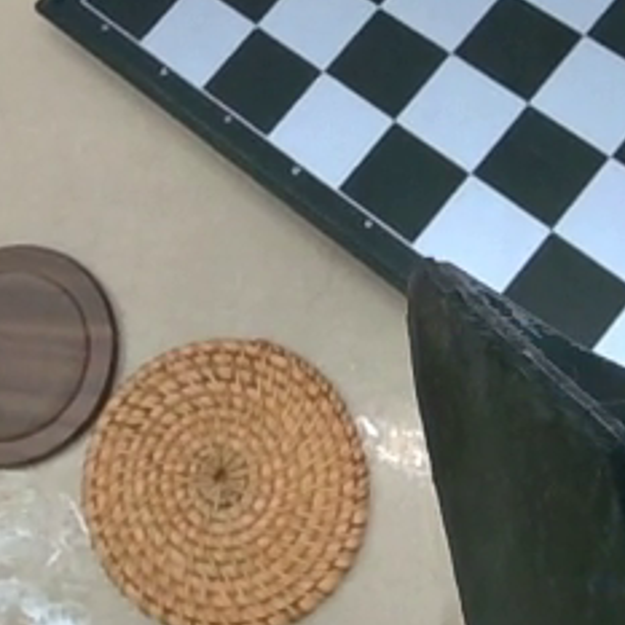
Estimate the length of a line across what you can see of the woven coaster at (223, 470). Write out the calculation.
True size ≈ 10.6 cm
Edge pixels: (84, 490), (368, 490)
Size in the image = 368 - 84 = 284 px
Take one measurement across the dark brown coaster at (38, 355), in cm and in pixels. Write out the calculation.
True size ≈ 8.6 cm
Edge pixels: (25, 463), (43, 246)
Size in the image = sqrt((43 - 25)^2 + (463 - 246)^2) = 218 px
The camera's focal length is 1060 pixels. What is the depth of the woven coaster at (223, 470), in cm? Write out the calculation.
Distance from the camera = focal length * true size / size in the image = 1060 * 10.6 / 284 = 39.6 cm
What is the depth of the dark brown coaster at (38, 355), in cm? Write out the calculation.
Distance from the camera = focal length * true size / size in the image = 1060 * 8.6 / 218 = 41.8 cm
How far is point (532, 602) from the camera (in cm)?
9.6
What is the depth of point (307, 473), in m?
0.383
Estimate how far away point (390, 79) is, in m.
0.414
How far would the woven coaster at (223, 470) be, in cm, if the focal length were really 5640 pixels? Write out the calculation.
Distance from the camera = focal length * true size / size in the image = 5640 * 10.6 / 284 = 210.5 cm
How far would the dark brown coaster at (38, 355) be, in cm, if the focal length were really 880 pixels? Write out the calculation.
Distance from the camera = focal length * true size / size in the image = 880 * 8.6 / 218 = 34.7 cm
